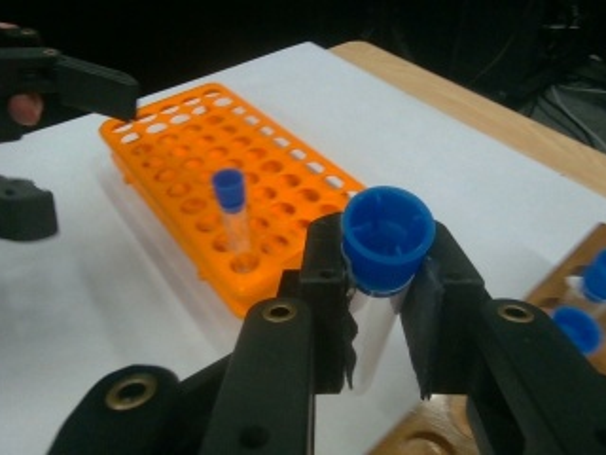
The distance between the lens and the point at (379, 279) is 0.08 metres.
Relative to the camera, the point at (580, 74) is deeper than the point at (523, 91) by 0.23 metres.
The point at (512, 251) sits 0.31 metres from the camera.
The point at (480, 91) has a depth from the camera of 1.50 metres.
